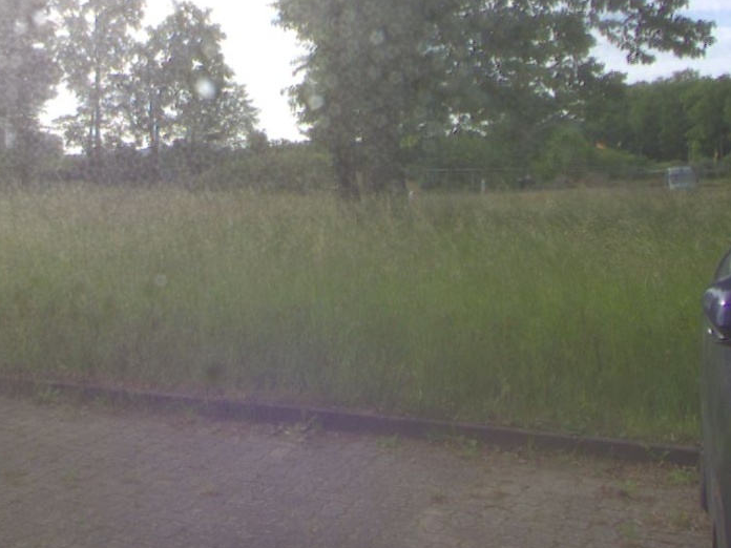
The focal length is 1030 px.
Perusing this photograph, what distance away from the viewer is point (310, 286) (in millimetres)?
8594

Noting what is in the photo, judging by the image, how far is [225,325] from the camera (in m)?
7.36

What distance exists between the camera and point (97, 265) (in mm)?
7893

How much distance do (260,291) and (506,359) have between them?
6.10ft

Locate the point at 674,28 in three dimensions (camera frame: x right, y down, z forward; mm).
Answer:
(7312, -5815, 27112)

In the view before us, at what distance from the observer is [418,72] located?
72.4 feet

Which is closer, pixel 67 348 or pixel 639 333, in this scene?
pixel 639 333

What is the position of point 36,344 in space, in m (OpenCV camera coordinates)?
(-2.40, 0.52, 7.36)

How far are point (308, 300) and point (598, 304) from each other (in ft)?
6.65

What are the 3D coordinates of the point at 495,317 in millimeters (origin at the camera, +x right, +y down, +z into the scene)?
(799, 266, 7158)

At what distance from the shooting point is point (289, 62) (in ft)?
98.1

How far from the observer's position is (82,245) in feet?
24.9

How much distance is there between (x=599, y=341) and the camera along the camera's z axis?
6.96 metres

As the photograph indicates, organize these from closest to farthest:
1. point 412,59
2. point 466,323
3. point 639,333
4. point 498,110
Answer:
point 639,333 < point 466,323 < point 412,59 < point 498,110

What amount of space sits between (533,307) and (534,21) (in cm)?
1991

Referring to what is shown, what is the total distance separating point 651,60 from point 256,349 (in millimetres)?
23848

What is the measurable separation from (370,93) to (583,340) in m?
15.0

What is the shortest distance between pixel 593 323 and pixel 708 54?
73.3 ft

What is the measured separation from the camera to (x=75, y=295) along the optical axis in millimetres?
7384

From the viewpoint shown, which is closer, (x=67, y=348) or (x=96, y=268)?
(x=67, y=348)

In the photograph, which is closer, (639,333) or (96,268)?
(639,333)

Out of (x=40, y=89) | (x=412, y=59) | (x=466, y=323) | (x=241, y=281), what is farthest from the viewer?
(x=40, y=89)

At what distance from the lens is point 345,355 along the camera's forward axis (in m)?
6.70
